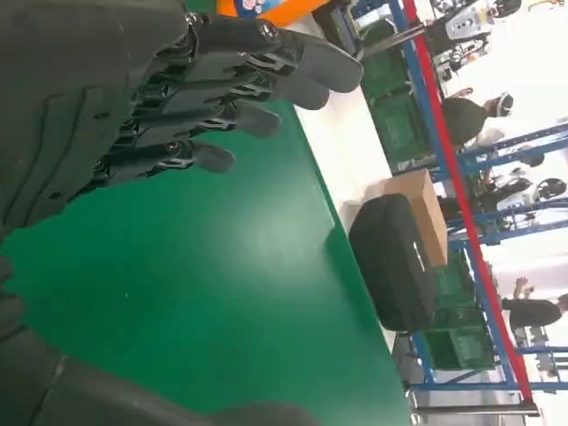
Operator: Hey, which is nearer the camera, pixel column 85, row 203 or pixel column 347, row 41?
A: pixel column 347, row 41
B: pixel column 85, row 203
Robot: B
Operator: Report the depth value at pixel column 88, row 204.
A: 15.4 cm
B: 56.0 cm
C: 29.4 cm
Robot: C
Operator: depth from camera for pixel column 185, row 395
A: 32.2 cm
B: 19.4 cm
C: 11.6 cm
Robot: A
